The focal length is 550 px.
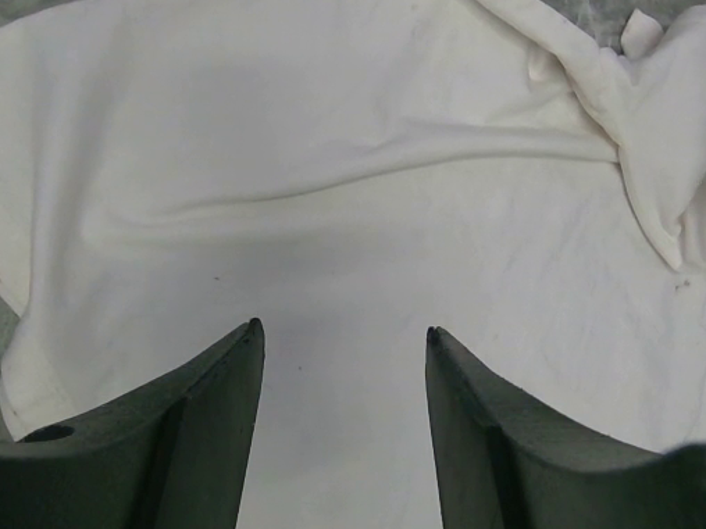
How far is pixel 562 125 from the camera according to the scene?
366 mm

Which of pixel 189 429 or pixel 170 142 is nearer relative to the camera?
pixel 189 429

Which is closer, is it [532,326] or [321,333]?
[321,333]

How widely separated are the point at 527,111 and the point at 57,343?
303mm

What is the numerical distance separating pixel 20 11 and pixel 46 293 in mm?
125

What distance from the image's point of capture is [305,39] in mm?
294

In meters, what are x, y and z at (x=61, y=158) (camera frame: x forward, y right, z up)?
(0.250, -0.133, 0.048)

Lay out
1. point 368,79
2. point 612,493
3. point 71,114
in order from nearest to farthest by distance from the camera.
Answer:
point 612,493, point 71,114, point 368,79

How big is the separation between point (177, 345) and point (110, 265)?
5.0 cm

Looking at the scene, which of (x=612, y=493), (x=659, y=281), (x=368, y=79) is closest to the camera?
(x=612, y=493)

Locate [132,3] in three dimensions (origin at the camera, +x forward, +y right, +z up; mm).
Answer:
(260, -104, 124)

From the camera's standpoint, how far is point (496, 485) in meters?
0.071

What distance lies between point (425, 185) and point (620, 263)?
0.172 m

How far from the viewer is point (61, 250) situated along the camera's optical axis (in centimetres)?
25.1

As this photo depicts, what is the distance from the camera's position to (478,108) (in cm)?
33.9

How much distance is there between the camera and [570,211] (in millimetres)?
370

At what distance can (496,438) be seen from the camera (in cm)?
7.6

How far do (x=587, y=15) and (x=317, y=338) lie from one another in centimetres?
29.0

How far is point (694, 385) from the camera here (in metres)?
0.430

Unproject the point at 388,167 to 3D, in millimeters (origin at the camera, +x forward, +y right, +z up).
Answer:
(315, 21, 56)

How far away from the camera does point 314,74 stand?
0.296 metres

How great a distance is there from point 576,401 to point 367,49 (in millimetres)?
275

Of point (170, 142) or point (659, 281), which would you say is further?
point (659, 281)
